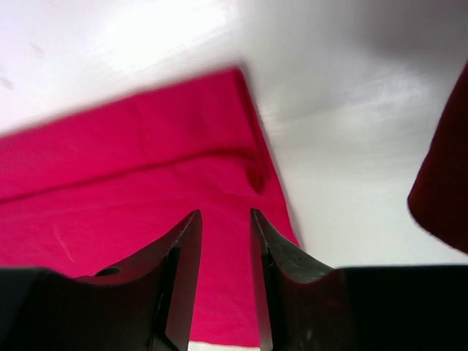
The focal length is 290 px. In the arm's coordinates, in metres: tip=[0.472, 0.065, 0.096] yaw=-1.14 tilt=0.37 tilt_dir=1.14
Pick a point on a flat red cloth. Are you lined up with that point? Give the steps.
Flat red cloth: pixel (131, 175)
Where the gripper would land: (248, 158)
Error right in the picture ≈ -0.094 m
Error up in the picture ≈ -0.026 m
Picture right, in the arm's axes = (cos(yaw), sin(yaw)) = (cos(-1.14), sin(-1.14)) = (0.418, -0.909)
Picture up, in the arm's axes = (-sin(yaw), cos(yaw)) = (0.909, 0.418)
Move = error right × picture right + error up × picture up = -0.094 × (0.418, -0.909) + (-0.026) × (0.909, 0.418) = (-0.063, 0.075) m
New position = tip + move = (0.472, 0.065) + (-0.063, 0.075) = (0.409, 0.140) m
Length of the move = √((-0.063)² + 0.075²) = 0.098 m
Lined up (within 0.02 m)? 0.098 ≥ 0.02, so no
